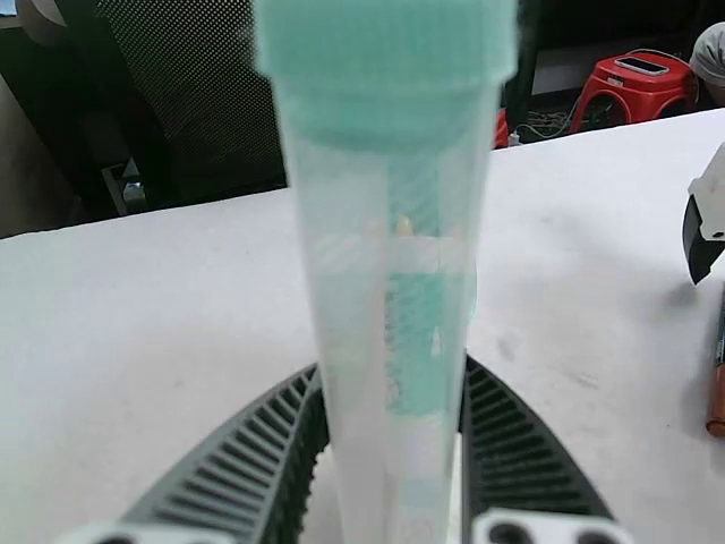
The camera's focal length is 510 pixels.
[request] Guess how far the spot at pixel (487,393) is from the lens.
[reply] Its depth is about 15.8 cm.
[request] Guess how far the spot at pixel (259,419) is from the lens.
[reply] Its depth is about 14.7 cm.
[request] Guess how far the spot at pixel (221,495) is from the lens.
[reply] Its depth is about 12.0 cm.
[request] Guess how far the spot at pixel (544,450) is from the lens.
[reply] Its depth is about 12.9 cm.
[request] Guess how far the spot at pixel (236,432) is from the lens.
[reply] Its depth is about 14.0 cm.
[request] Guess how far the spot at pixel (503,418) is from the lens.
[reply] Its depth is about 14.4 cm.
